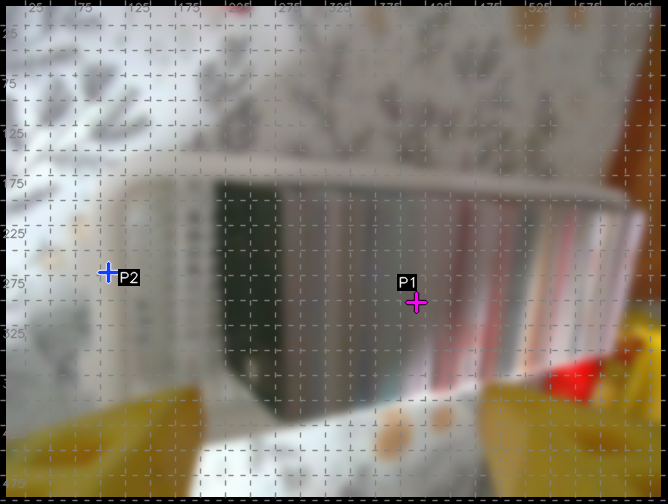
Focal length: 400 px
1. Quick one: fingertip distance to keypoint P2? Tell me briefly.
Estimated at 0.080 metres.
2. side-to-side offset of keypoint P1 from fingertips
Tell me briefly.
Probably 0.030 metres to the right.
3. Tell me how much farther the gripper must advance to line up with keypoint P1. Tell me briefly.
I'd say 0.062 metres.
